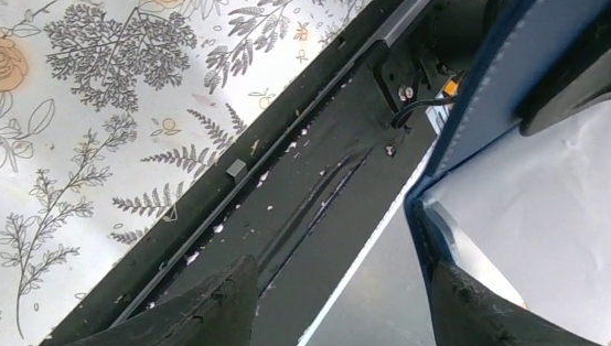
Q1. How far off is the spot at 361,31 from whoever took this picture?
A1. 41.2 cm

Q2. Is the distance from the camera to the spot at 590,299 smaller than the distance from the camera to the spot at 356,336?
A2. yes

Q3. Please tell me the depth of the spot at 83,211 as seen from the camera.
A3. 27.3 cm

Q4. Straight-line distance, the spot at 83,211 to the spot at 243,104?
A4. 12.3 cm

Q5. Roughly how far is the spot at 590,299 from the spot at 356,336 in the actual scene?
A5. 31.8 cm

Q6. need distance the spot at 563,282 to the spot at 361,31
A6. 32.8 cm

